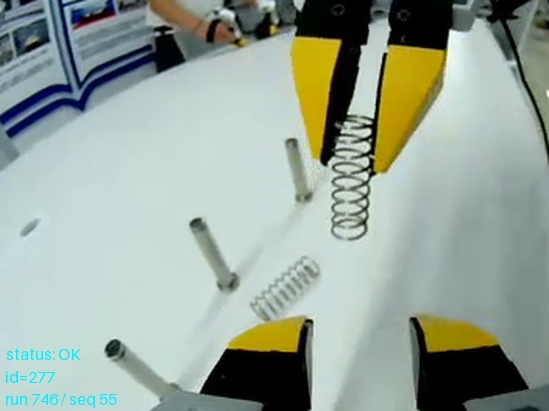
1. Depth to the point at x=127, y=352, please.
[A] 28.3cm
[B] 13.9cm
B
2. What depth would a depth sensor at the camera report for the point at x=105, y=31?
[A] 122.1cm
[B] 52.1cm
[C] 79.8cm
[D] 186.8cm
D
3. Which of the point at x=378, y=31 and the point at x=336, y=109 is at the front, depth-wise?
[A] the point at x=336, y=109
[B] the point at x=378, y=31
A
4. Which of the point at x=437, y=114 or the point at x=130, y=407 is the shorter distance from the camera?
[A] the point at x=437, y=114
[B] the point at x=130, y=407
B
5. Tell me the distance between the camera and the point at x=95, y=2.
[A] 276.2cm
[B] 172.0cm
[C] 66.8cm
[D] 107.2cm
B
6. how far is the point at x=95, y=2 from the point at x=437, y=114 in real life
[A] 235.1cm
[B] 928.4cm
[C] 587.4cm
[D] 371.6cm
A
